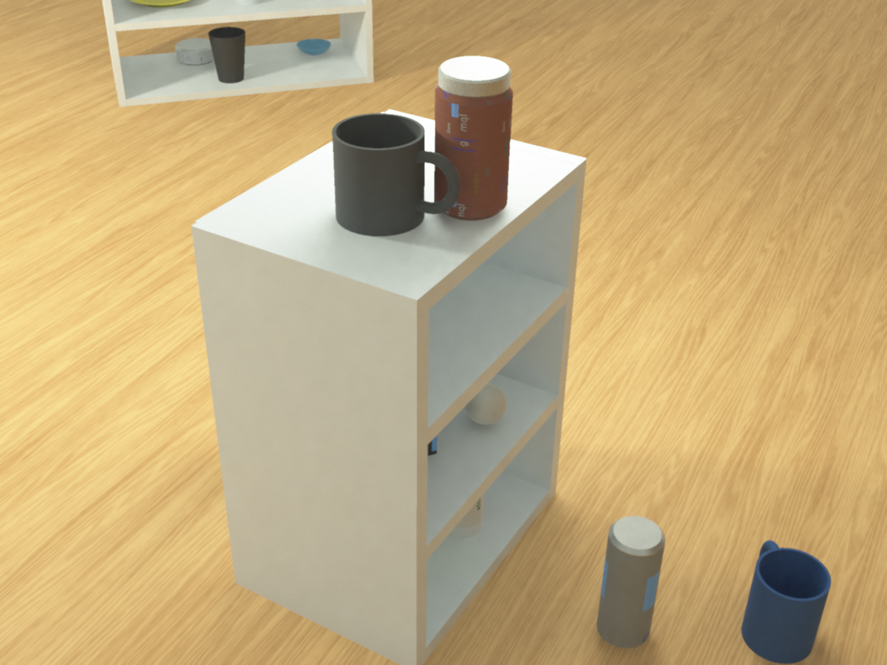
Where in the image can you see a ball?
(487, 405)

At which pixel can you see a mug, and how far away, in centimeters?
(385,175), 89.5 centimeters

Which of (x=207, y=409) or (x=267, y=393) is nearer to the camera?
(x=267, y=393)

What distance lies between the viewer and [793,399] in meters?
1.450

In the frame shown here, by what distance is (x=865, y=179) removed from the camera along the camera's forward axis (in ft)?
6.592

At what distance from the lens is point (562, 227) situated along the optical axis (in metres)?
1.090

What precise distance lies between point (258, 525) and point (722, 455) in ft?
1.911

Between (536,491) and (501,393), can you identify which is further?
(536,491)

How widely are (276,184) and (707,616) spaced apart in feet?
2.003

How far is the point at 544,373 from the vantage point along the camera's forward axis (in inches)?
46.86

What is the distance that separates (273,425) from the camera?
3.298 ft

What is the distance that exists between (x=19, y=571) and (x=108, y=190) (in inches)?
36.02

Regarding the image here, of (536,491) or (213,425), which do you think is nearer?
(536,491)

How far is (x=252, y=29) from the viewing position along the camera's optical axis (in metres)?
2.662

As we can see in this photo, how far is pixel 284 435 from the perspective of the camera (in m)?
1.003

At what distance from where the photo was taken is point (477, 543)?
1.195 meters

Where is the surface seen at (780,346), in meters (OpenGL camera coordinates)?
(0.470, -0.020, -1.552)

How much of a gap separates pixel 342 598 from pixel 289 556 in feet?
0.219

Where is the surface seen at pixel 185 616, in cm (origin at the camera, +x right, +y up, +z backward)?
(-26.0, -28.7, -112.6)
